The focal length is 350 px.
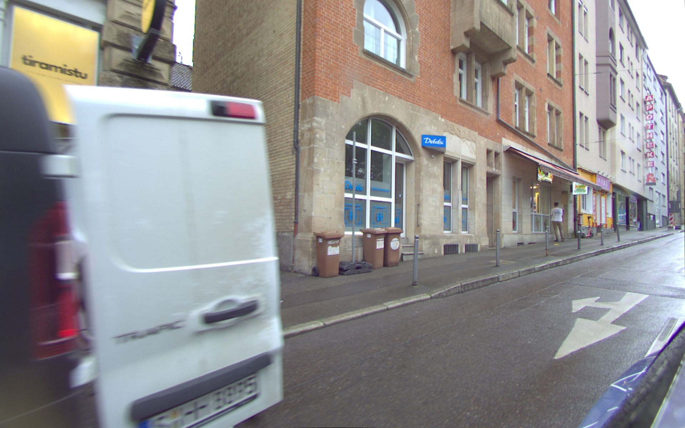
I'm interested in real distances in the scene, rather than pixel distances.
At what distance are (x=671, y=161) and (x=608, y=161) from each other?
34537 millimetres

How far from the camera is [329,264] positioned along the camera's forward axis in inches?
283

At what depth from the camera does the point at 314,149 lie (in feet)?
25.2

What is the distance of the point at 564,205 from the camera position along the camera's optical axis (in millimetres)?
18429

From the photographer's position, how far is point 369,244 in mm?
8294

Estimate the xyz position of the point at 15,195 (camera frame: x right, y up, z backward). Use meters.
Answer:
(-0.99, 0.04, -1.09)

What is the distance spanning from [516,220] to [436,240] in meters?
6.60

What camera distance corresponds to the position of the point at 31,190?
1.10 metres

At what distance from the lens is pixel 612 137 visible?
25671 mm

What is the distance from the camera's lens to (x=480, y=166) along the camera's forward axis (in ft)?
41.4

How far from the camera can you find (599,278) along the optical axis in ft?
27.5

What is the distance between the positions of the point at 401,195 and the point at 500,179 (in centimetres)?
542

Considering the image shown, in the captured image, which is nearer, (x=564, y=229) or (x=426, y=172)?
(x=426, y=172)

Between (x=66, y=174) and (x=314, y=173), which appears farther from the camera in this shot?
(x=314, y=173)

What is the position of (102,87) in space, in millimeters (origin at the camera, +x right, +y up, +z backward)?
(-827, 414, -1243)

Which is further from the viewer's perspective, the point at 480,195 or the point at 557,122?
the point at 557,122

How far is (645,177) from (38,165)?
43.6 m

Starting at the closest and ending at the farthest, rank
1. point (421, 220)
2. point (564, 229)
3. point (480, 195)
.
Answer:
1. point (421, 220)
2. point (480, 195)
3. point (564, 229)

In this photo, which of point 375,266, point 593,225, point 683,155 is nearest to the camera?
point 375,266

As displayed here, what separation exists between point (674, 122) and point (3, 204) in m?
72.7

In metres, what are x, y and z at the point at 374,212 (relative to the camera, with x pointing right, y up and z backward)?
(0.95, -0.07, -9.27)

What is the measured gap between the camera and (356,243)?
838 cm

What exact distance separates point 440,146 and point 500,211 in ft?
15.7
